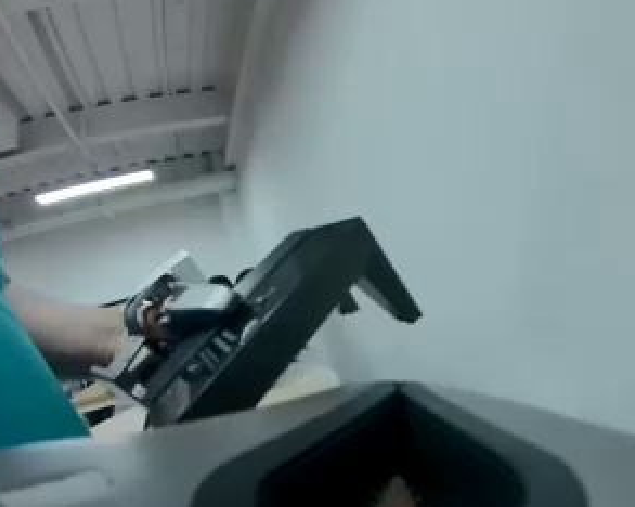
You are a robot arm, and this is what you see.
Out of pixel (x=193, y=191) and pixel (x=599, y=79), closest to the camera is pixel (x=599, y=79).
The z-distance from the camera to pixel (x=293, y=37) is 150 cm.
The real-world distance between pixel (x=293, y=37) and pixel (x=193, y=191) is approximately 278 cm.
